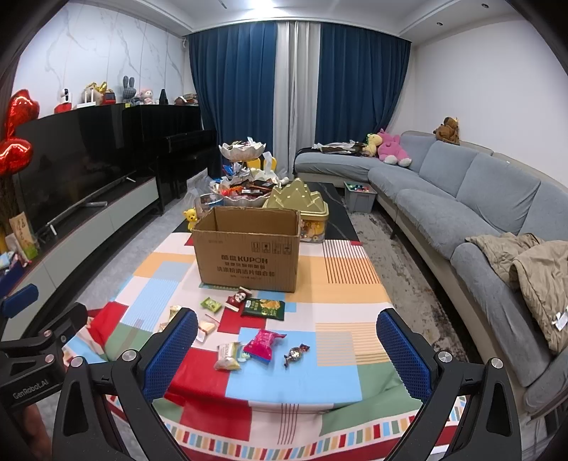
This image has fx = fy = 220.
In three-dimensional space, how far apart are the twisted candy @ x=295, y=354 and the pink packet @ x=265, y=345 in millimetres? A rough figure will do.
58 mm.
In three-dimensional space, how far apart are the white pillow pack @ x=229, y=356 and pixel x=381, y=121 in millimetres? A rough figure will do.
3159 mm.
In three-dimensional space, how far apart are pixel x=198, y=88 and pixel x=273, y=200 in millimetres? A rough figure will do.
2845 mm.
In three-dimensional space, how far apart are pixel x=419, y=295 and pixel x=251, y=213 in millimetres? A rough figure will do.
1022 mm.
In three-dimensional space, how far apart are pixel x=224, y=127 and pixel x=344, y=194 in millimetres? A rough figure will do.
1835 mm.
